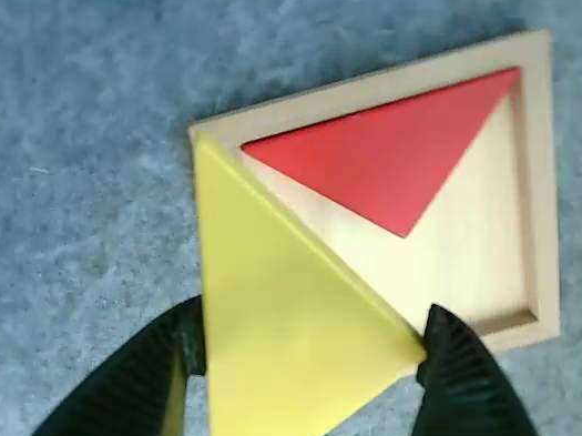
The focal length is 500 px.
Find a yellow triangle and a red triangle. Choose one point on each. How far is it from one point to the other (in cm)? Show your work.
Yellow triangle: pixel (276, 332), depth: about 11.1 cm
Red triangle: pixel (387, 165), depth: about 16.9 cm
Difference across the image: about 5.8 cm
Depth difference = 16.9 - 11.1 = 5.8 cm
Distance = sqrt(difference across the image^2 + depth difference^2) = sqrt(5.8^2 + 5.8^2) = 8.2 cm
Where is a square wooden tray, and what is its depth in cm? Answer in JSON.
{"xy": [541, 175], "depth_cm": 17.9}
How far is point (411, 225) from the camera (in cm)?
17.8
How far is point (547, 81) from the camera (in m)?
0.167
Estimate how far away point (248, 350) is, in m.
0.113
